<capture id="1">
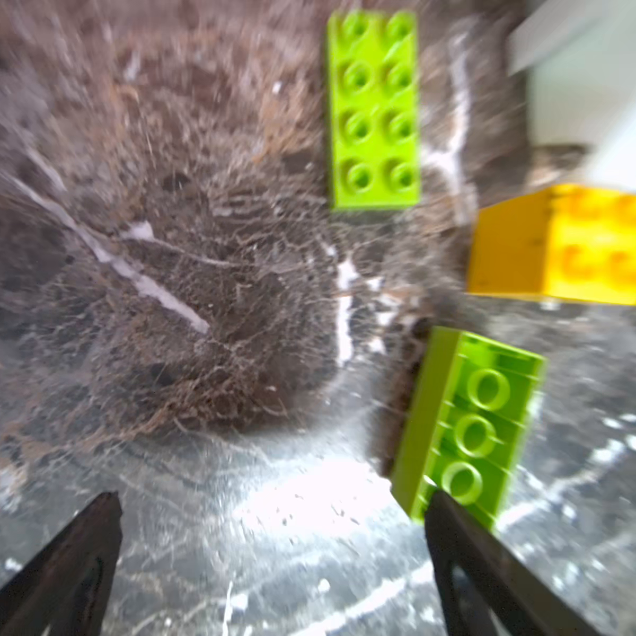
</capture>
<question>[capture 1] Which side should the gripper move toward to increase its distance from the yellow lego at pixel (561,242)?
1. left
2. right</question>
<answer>1</answer>
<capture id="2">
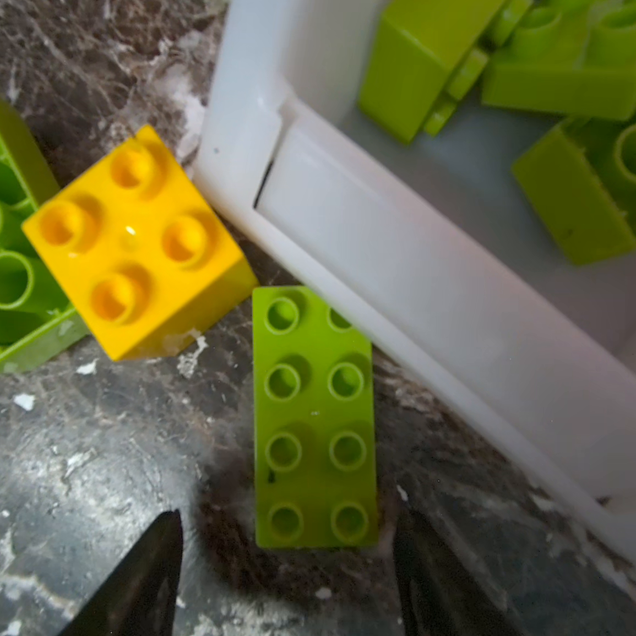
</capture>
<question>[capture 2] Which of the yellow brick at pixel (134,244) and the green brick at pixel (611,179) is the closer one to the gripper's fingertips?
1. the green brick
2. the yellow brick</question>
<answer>2</answer>
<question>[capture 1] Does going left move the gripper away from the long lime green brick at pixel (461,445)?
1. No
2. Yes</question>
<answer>2</answer>
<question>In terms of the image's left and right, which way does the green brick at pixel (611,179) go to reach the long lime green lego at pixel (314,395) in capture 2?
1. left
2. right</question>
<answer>1</answer>
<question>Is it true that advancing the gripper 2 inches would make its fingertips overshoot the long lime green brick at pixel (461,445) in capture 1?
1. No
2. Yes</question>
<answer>2</answer>
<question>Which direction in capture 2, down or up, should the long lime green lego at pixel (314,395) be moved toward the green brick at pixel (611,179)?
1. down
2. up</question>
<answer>2</answer>
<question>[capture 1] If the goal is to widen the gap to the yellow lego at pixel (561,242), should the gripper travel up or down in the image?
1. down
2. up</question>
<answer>1</answer>
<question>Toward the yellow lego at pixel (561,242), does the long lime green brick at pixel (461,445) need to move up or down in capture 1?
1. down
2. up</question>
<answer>2</answer>
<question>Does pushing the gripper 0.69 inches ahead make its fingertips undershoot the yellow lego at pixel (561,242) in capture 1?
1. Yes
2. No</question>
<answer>1</answer>
